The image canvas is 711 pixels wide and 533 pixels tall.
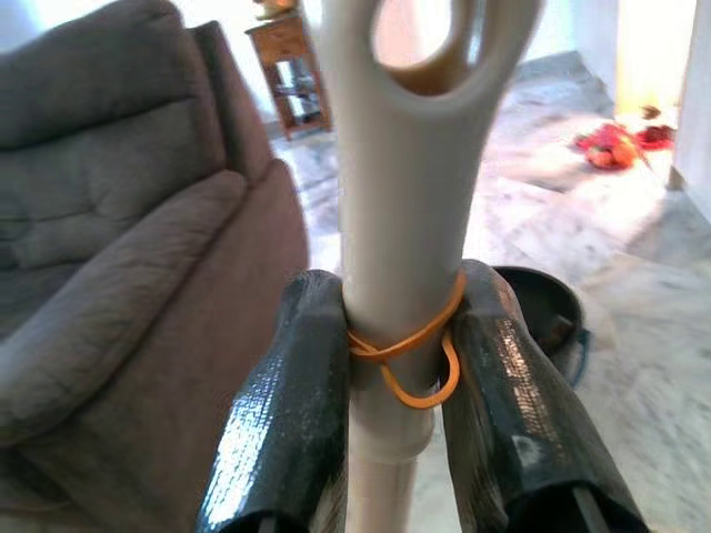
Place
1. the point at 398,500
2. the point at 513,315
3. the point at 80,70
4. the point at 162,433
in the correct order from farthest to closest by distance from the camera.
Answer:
the point at 80,70
the point at 162,433
the point at 398,500
the point at 513,315

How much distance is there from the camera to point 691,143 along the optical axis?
50.57 inches

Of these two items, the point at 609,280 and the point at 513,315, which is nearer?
the point at 513,315

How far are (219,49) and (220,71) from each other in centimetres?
5.5

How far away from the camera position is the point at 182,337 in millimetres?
863

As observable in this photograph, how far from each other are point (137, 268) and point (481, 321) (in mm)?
887

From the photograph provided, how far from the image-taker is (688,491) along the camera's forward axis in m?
0.79

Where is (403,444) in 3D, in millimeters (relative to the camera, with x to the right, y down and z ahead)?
(10, 41, 101)

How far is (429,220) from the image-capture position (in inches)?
2.59

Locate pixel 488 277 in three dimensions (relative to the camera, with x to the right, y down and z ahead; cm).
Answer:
(2.4, 0.3, 8.5)

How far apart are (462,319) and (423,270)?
0.01 meters

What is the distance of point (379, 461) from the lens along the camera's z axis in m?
0.11

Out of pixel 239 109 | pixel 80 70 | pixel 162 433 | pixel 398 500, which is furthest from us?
pixel 239 109

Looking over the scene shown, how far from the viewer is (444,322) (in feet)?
0.25

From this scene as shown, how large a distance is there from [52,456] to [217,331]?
1.140 ft

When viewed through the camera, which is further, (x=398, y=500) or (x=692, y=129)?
(x=692, y=129)

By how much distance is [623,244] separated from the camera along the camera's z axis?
4.327ft

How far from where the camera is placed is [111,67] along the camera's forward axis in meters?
0.95

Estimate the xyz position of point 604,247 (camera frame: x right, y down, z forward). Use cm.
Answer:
(72.9, -4.7, 133.3)

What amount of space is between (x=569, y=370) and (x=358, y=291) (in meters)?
0.82

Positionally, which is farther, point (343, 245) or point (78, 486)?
point (78, 486)

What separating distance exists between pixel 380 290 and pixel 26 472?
3.396ft

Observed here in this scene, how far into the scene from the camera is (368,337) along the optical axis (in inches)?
3.13
